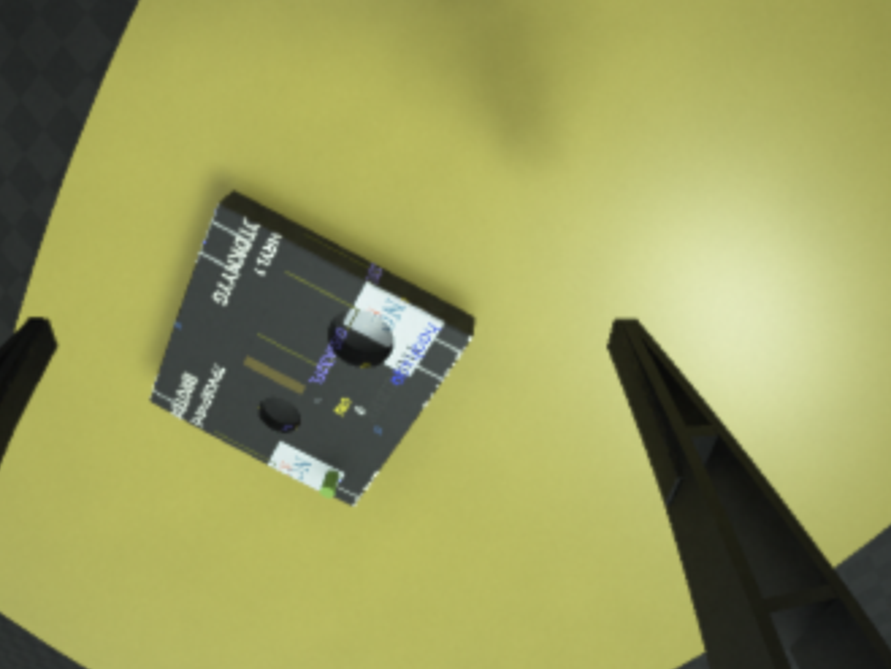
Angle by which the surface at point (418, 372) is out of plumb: 90 degrees
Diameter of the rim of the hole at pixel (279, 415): 1.2 cm
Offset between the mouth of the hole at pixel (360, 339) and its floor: 0.7 cm
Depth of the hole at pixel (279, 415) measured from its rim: 0.4 cm
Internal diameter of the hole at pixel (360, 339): 1.6 cm
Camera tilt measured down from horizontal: 58 degrees
